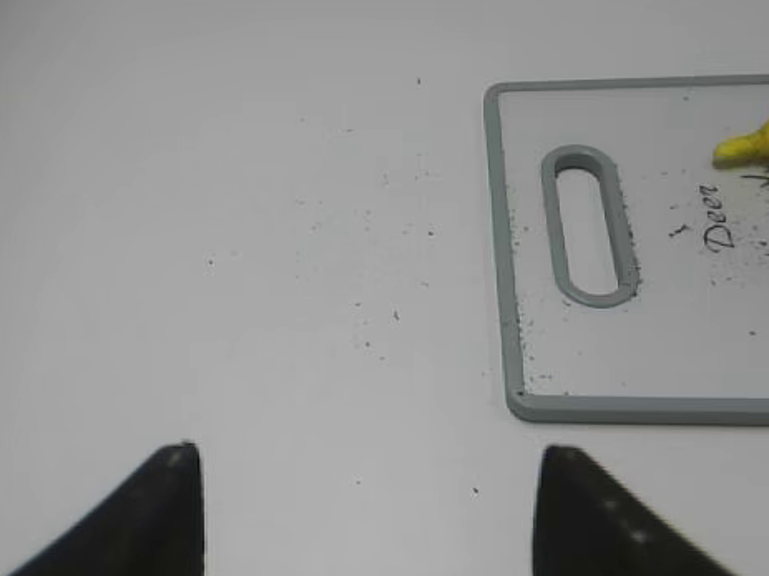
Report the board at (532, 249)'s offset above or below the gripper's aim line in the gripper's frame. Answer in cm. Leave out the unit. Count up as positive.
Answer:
-5.6
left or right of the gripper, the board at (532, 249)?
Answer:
right
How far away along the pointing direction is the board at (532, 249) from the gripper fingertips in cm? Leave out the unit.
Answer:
30.4
